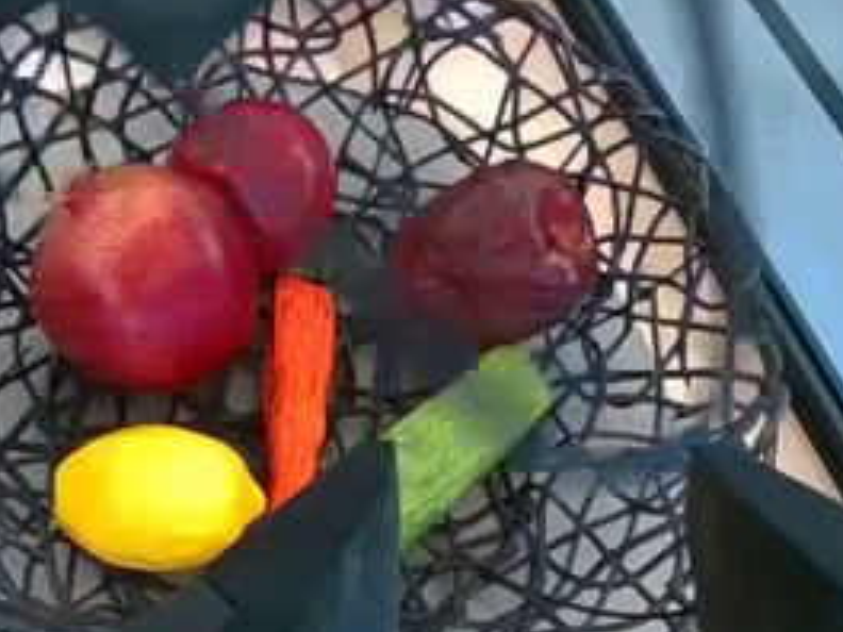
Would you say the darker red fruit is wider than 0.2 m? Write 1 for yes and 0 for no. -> 0
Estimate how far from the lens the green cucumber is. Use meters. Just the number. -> 0.393
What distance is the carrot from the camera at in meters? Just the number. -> 0.393
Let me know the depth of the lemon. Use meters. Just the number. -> 0.349
